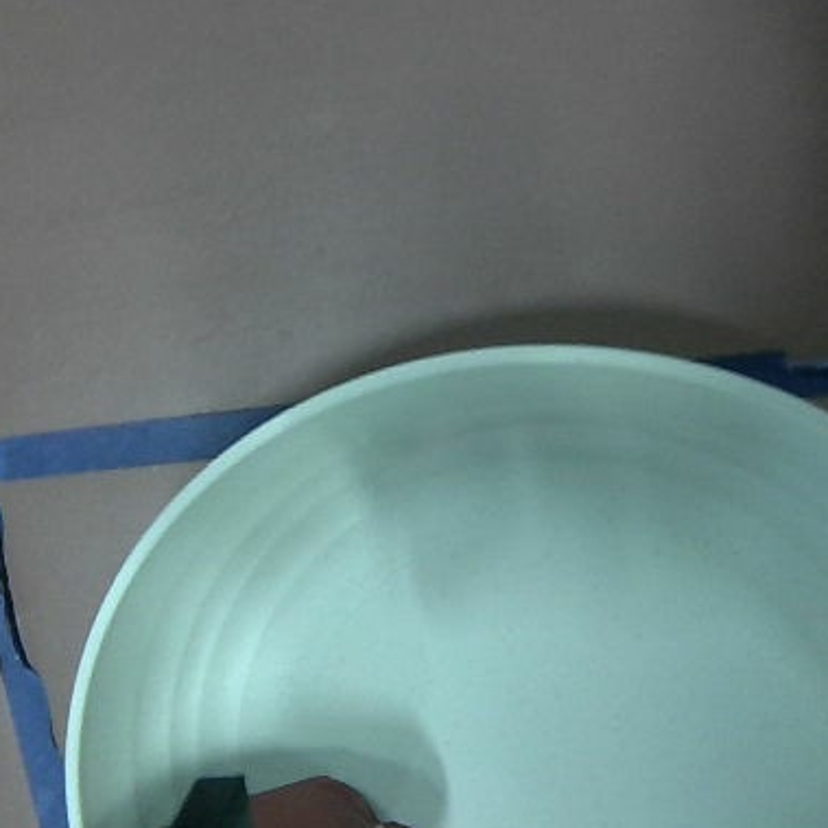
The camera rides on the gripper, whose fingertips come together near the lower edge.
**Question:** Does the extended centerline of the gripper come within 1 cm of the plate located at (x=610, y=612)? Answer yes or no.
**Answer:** no

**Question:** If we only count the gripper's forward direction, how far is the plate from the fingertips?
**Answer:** About 4.7 cm along the axis.

